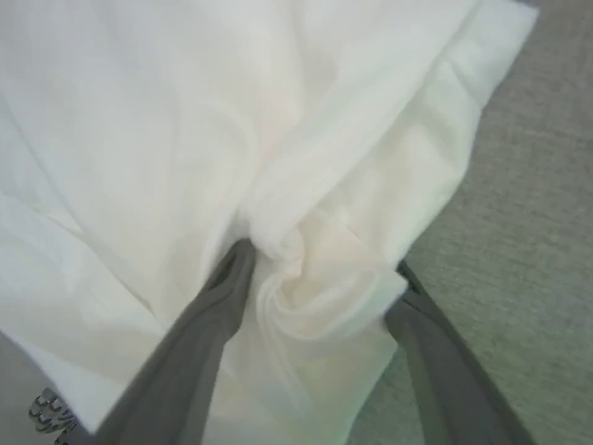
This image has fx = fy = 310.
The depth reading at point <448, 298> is 9 cm.
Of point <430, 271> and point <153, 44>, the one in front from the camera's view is point <430, 271>.
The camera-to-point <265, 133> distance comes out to 11 cm.
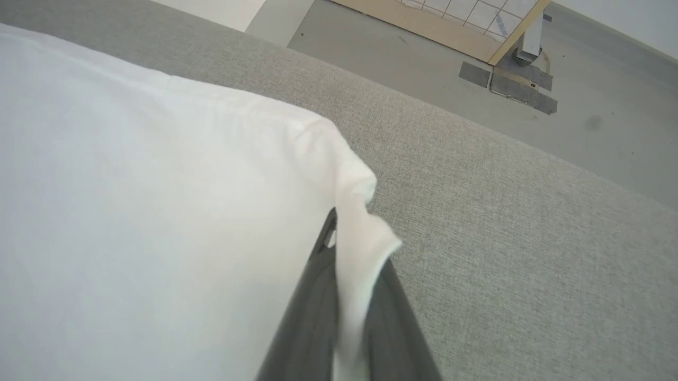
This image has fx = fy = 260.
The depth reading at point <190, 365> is 12 cm.
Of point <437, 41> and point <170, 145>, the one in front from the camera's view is point <170, 145>.
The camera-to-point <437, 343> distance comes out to 13 cm.
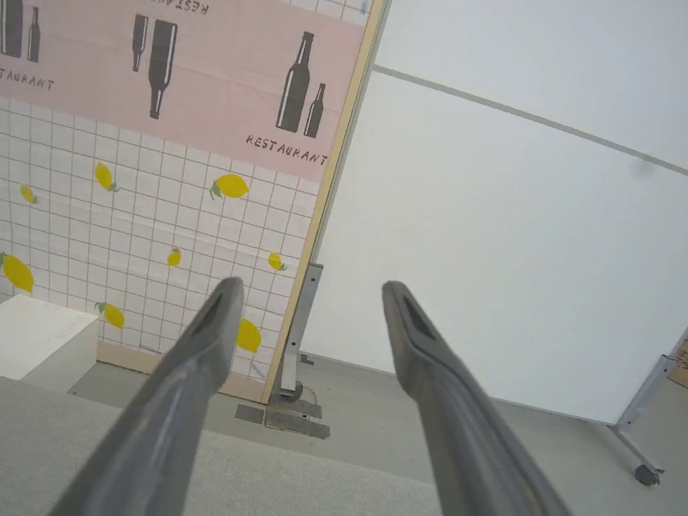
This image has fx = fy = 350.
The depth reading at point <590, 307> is 108 cm.
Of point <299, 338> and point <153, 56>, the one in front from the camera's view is point <153, 56>.
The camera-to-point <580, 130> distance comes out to 92 cm.
